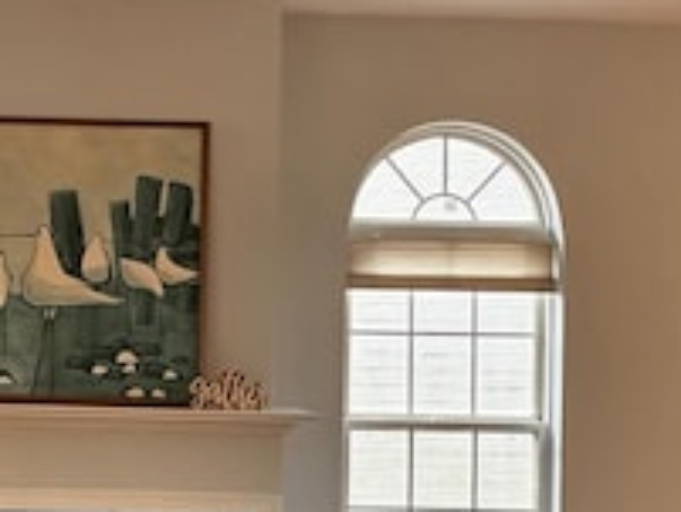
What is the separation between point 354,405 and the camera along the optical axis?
4.38 meters

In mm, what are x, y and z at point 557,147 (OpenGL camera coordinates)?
(721, 368, -4503)

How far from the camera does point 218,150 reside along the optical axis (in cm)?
388

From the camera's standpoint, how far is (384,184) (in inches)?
176

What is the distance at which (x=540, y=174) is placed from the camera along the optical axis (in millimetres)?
4520

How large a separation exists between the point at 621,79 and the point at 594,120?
0.17 m

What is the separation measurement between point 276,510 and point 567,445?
118 cm

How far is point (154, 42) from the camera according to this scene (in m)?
3.87

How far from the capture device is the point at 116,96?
3834mm

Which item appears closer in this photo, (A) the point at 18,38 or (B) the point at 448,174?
(A) the point at 18,38

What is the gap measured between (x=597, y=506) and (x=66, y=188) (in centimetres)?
212

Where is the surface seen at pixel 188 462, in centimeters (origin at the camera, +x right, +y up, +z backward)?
(-46, -62, -369)

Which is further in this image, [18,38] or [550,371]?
[550,371]

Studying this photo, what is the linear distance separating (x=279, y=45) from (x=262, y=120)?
0.25 meters

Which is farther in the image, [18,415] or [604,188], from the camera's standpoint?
[604,188]

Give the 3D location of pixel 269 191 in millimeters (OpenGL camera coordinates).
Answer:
(-229, 200, -3900)

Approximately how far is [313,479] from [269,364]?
57cm

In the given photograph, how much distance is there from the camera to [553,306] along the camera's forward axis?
4.52 meters

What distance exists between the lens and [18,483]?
3.57 m

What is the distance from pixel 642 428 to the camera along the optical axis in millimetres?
4472

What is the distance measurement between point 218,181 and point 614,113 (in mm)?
1482
